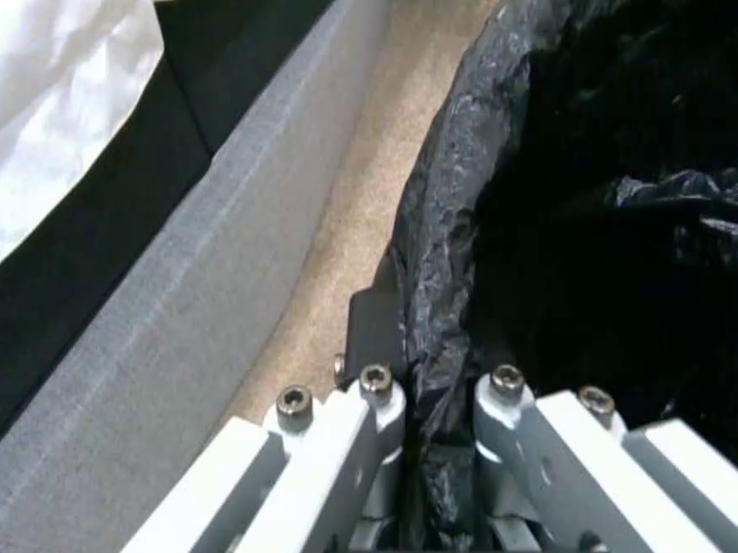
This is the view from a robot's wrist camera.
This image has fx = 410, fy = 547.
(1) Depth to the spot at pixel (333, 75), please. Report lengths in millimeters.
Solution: The spot at pixel (333, 75) sits about 578 mm away.
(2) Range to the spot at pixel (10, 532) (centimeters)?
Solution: 29.3 cm, roughly.
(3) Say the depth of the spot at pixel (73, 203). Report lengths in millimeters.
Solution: It's about 302 mm away.
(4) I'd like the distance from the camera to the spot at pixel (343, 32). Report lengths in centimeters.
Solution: Approximately 58.5 cm.
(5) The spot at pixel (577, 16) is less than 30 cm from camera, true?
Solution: yep
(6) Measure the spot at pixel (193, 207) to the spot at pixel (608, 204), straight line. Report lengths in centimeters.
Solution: Best guess: 35.7 cm.
